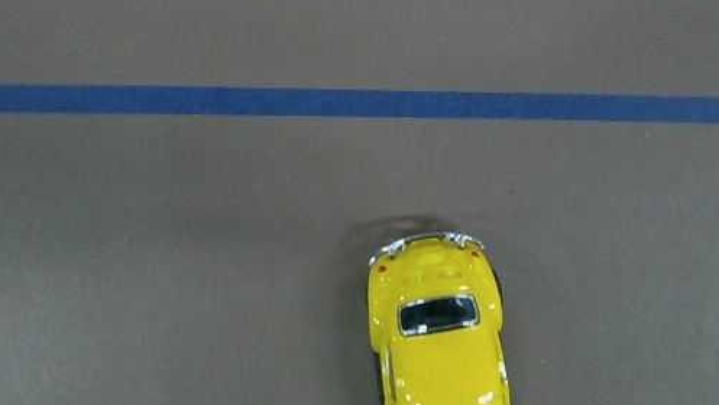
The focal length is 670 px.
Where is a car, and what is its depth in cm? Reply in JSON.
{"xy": [434, 290], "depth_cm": 22.3}
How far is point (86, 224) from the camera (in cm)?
23.9
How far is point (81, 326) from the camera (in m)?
0.239
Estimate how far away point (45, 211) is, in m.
0.238
